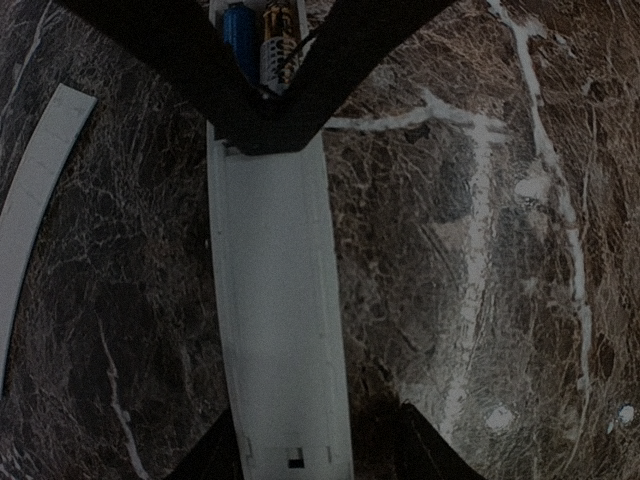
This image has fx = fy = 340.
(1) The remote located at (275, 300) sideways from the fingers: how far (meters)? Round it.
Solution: 0.01 m left
